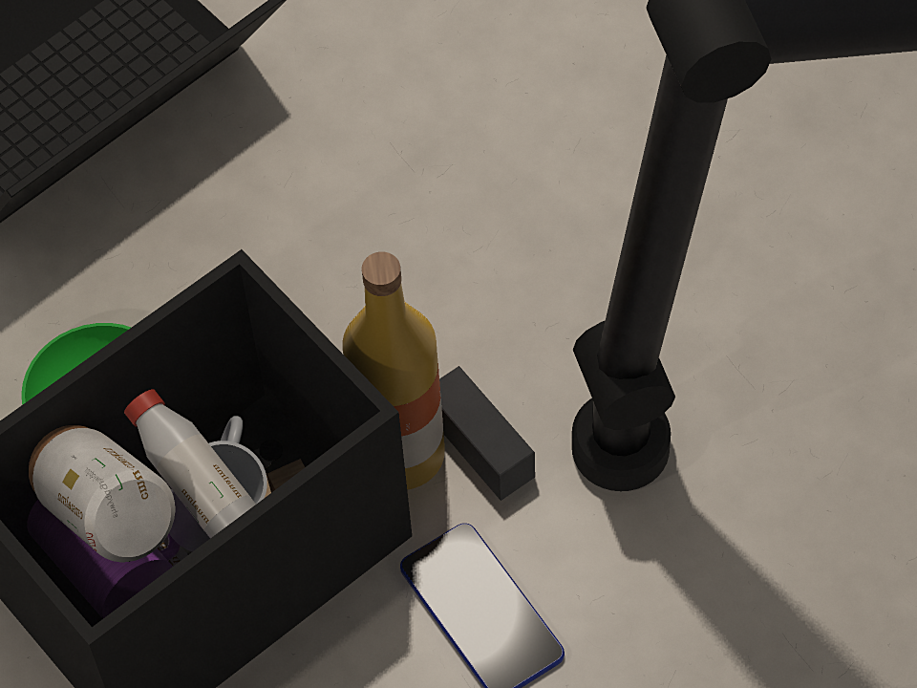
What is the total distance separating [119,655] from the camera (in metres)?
2.04

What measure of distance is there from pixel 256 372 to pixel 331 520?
21.6 cm

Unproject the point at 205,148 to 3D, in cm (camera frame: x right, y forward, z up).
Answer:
(-23.5, 248.0, 18.1)

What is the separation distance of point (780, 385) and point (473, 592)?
0.34 metres

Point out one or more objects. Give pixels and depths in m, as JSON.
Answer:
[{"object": "phone", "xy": [481, 610], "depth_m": 2.227}, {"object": "block", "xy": [484, 436], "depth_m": 2.265}]

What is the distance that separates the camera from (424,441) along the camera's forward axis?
223.6 centimetres

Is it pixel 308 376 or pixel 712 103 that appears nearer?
pixel 712 103

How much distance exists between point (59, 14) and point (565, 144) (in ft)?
1.65

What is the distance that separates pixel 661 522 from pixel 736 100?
0.44m

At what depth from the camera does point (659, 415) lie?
2.20 metres

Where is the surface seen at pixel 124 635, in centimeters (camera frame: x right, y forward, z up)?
(-25.3, 202.2, -22.1)

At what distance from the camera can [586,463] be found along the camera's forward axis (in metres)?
2.27

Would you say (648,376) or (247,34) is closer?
(648,376)

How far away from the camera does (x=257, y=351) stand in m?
2.27

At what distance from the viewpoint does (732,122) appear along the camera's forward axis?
2.48 m

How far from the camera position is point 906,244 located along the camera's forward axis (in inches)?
94.61

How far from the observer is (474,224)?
2.43m

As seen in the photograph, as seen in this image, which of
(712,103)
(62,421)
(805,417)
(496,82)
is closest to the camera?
(712,103)
